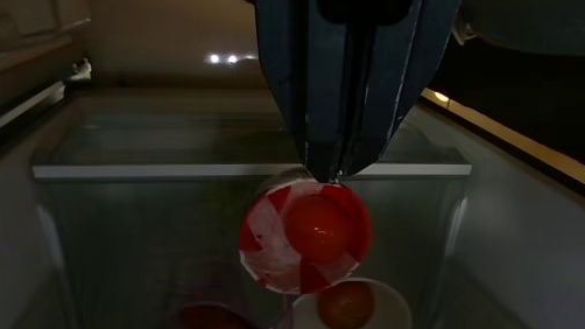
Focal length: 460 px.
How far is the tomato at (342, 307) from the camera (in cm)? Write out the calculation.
Real size ≈ 6.9 cm
Edge pixels: (319, 315), (374, 298)
Apparent size = √((374 − 319)² + (315 − 298)²) = 58 px
Depth = focal length × real size ÷ apparent size = 460 × 6.9 ÷ 58 = 54.7 cm
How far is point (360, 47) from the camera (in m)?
0.07
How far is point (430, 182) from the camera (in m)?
0.54
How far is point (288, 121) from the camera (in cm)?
8.3
